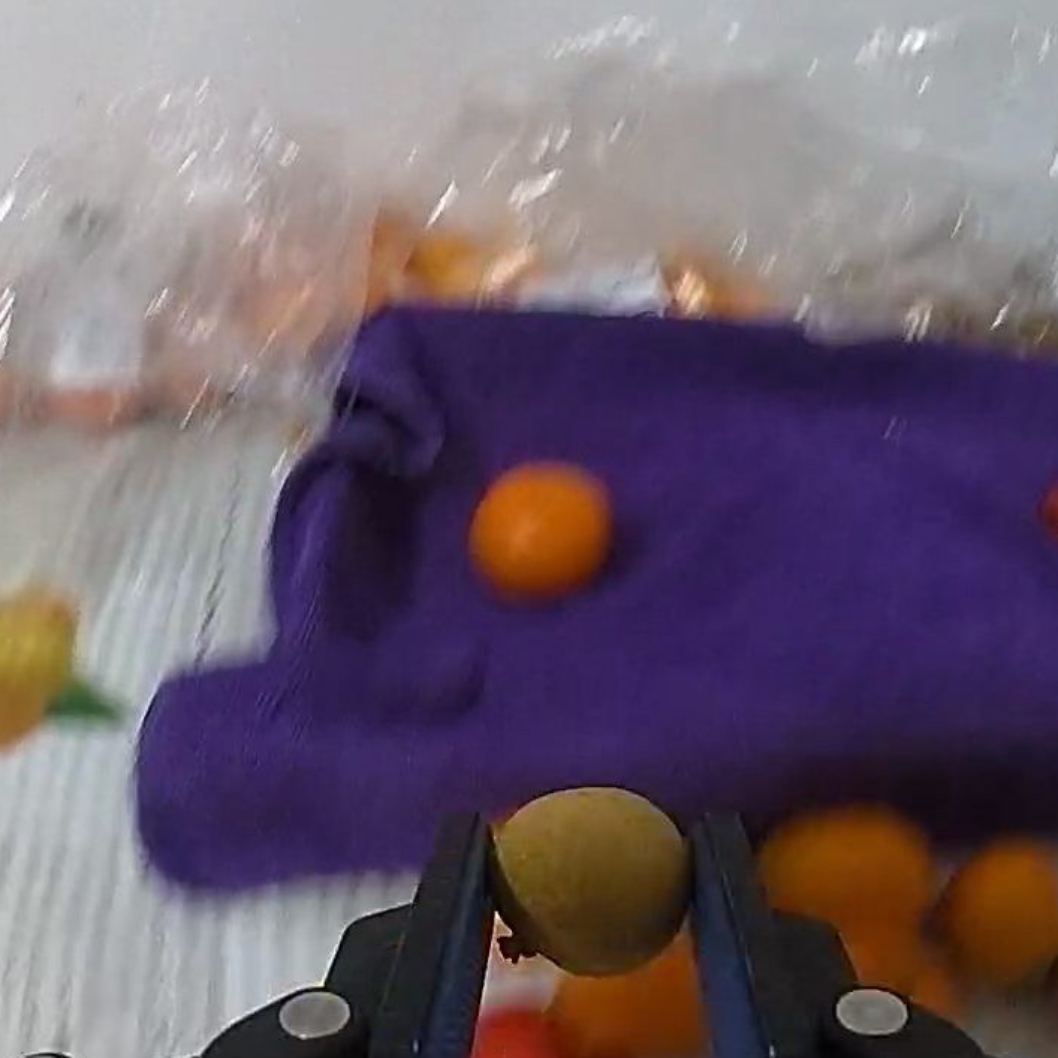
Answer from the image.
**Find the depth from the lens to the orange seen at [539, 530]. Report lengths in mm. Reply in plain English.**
Relative to the camera, the orange seen at [539, 530] sits at a depth of 256 mm.

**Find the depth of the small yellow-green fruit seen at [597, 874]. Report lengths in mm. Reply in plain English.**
Relative to the camera, the small yellow-green fruit seen at [597, 874] sits at a depth of 107 mm.

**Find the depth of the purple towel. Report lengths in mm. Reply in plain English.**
Relative to the camera, the purple towel sits at a depth of 280 mm.

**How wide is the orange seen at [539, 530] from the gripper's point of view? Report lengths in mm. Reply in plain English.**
Edge to edge, the orange seen at [539, 530] spans 40 mm.

